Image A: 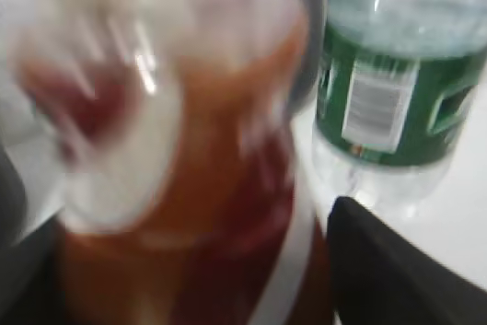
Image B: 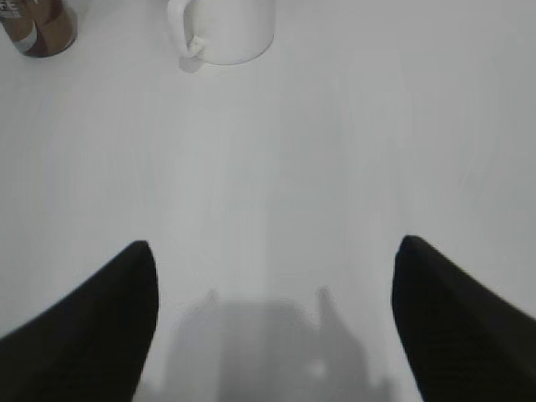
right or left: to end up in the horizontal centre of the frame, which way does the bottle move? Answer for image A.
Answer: left
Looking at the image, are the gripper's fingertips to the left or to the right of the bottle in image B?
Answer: right
